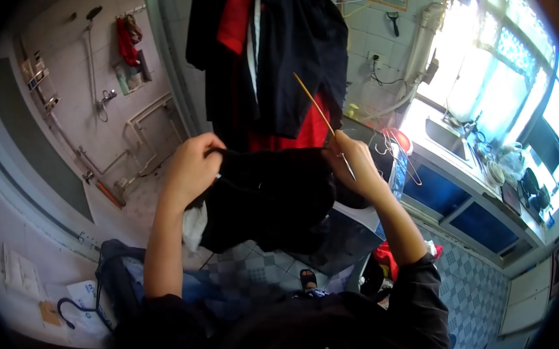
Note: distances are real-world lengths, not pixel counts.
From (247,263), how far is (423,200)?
4.865ft

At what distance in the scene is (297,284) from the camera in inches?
48.42

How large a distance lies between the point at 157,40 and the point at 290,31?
1.233ft

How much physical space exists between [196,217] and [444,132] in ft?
5.419

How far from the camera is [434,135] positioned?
1.112m

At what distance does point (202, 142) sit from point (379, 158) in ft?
2.479

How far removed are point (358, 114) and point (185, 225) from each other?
3.560ft

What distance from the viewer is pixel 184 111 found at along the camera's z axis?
59.1 centimetres

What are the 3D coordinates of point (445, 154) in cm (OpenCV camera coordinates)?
(116.1, -13.6, 104.4)

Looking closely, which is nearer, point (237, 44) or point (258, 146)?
point (237, 44)

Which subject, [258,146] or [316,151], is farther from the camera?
[258,146]

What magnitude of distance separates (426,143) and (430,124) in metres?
0.230

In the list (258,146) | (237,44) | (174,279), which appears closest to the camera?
(174,279)

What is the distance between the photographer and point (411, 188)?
1340 mm

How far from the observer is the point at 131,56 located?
106.8cm

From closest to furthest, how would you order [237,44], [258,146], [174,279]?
1. [174,279]
2. [237,44]
3. [258,146]

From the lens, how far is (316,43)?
37.4 centimetres

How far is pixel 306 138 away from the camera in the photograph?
52.2cm

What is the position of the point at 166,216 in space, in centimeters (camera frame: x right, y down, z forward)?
(-14.7, 5.5, 22.8)

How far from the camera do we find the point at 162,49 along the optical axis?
40.9cm

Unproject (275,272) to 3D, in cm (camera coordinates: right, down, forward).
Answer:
(-2.4, 69.0, 129.1)

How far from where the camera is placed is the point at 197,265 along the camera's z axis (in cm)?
132.0
